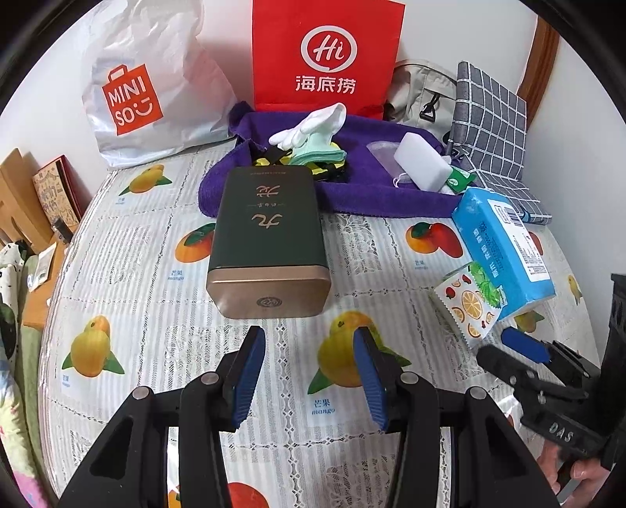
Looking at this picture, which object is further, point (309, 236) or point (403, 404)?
point (309, 236)

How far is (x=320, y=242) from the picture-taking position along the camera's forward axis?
0.16 m

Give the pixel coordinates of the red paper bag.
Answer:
(327, 55)

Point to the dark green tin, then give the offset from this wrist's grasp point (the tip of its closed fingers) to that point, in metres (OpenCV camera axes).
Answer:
(268, 238), offset (-0.026, -0.056, 0.025)

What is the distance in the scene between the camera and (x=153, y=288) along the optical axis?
0.19 m

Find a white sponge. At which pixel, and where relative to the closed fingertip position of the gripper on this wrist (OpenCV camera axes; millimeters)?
[423, 162], offset (149, -177, 135)

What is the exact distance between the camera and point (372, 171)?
0.31 metres

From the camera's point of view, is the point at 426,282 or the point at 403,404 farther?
the point at 426,282

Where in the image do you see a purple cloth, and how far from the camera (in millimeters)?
(352, 188), 234 millimeters

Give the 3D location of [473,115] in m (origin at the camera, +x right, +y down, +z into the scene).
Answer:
(0.286, -0.272, 0.277)

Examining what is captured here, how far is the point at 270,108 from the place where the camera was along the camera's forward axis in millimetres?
327

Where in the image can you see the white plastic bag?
(157, 86)

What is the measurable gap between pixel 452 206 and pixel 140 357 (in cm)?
38.1

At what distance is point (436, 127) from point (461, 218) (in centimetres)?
23.3

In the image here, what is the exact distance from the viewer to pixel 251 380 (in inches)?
3.54

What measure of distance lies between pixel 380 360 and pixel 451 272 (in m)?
0.19

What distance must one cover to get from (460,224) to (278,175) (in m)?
0.23

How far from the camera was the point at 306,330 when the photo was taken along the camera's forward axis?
0.19 m

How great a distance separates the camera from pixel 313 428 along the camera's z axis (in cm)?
14.8

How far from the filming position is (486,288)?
7.71 inches

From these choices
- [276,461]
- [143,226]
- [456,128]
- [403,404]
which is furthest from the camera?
[456,128]

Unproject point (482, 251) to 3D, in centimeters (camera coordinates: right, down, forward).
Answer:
(20.2, -2.4, 22.7)
